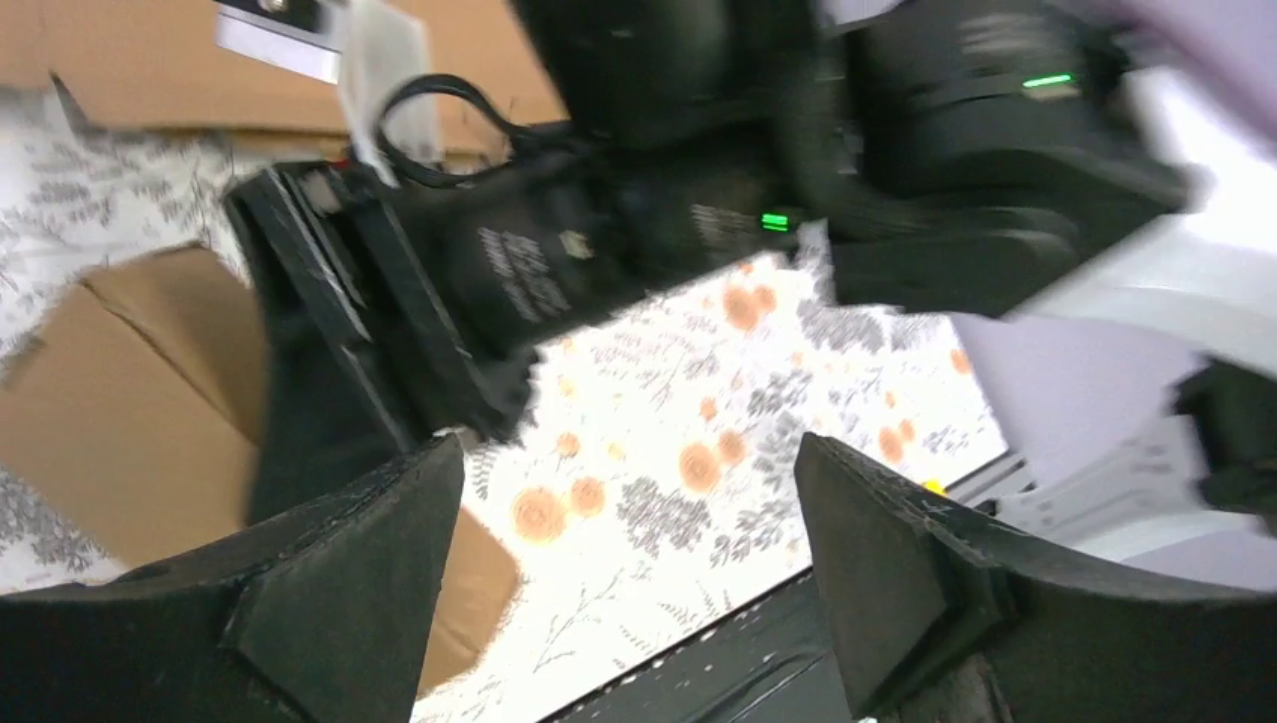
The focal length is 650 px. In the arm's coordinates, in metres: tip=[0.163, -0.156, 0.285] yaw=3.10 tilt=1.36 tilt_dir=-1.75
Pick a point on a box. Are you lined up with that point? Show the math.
Box: at (134, 383)
Where the gripper would land if it went straight down: (365, 580)
Offset right in the picture ≈ -0.107 m
Offset up in the picture ≈ 0.029 m
Picture right, in the arm's axes = (cos(yaw), sin(yaw)) = (cos(3.10), sin(3.10)) = (-0.999, 0.042)
Picture up, in the arm's axes = (-sin(yaw), cos(yaw)) = (-0.042, -0.999)
Move = offset right * picture right + offset up * picture up = -0.107 * (-0.999, 0.042) + 0.029 * (-0.042, -0.999) = (0.106, -0.033) m
Target = tip + move = (0.163, -0.156) + (0.106, -0.033) = (0.269, -0.189) m
Distance to move = sqrt(0.106^2 + (-0.033)^2) = 0.111 m
Lined up (within 0.02 m)? 0.111 >= 0.02, so no
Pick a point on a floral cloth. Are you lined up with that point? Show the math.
Floral cloth: at (636, 500)
Where the gripper would land if it went straight down: (365, 580)
Offset right in the picture ≈ 0.177 m
Offset up in the picture ≈ 0.070 m
Picture right, in the arm's axes = (cos(yaw), sin(yaw)) = (cos(3.10), sin(3.10)) = (-0.999, 0.042)
Picture up, in the arm's axes = (-sin(yaw), cos(yaw)) = (-0.042, -0.999)
Move = offset right * picture right + offset up * picture up = 0.177 * (-0.999, 0.042) + 0.070 * (-0.042, -0.999) = (-0.180, -0.062) m
Target = tip + move = (0.163, -0.156) + (-0.180, -0.062) = (-0.017, -0.218) m
Distance to move = sqrt((-0.180)^2 + (-0.062)^2) = 0.190 m
Lined up (within 0.02 m)? 0.190 >= 0.02, so no
